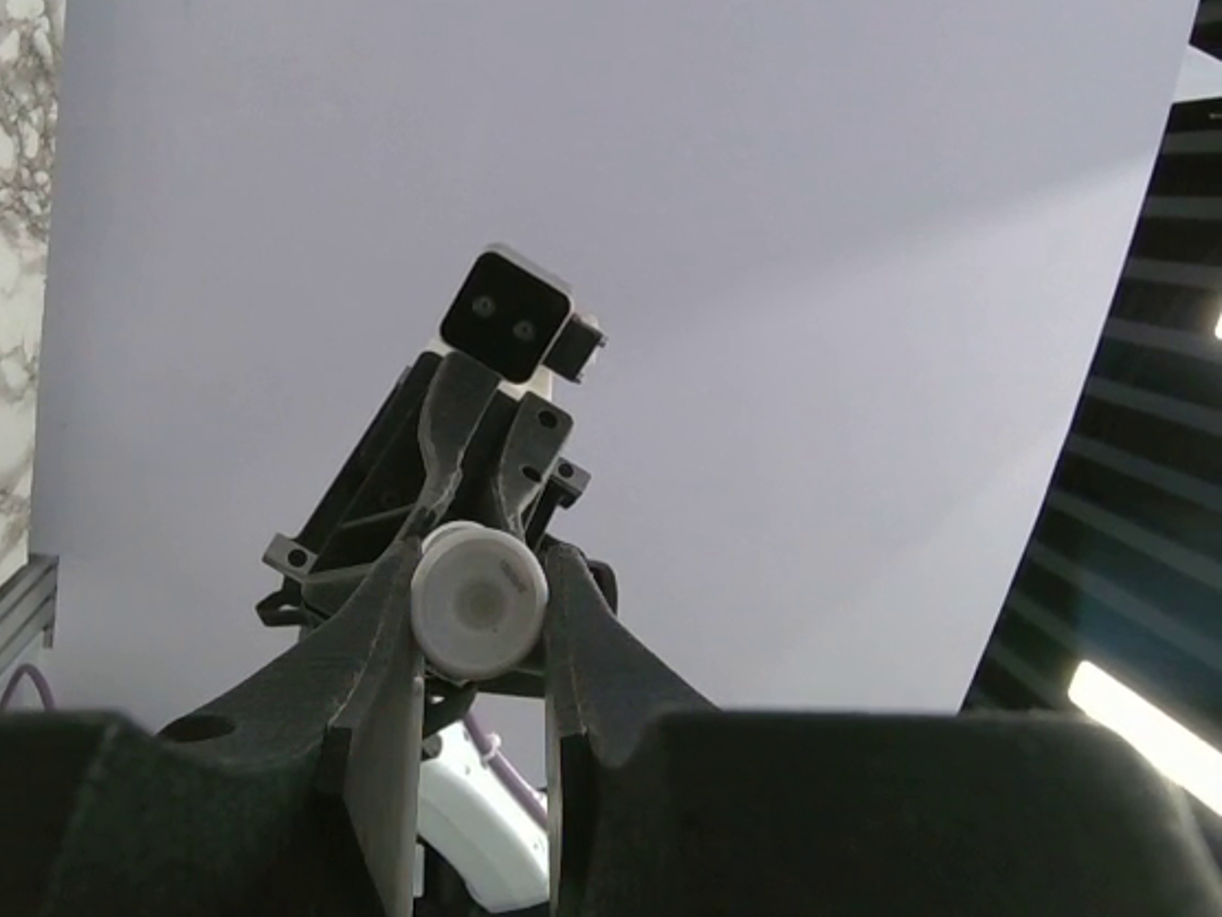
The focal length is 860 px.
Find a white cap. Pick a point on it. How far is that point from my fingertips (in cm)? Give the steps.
Where the fingertips would meet: at (487, 562), depth: about 14.9 cm
White cap: at (478, 583), depth: about 11.7 cm
Ahead = object depth - fingertip depth = 11.7 - 14.9 = -3.2 cm
Right of the fingertips: about 0.0 cm
Down from the fingertips: about -0.1 cm
Total distance = sqrt(ahead^2 + right^2 + down^2) = sqrt((-3.2)^2 + 0.0^2 + (-0.1)^2) = 3.2 cm
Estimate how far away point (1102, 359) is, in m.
2.322
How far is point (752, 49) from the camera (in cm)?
72.2
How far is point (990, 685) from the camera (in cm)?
268.0
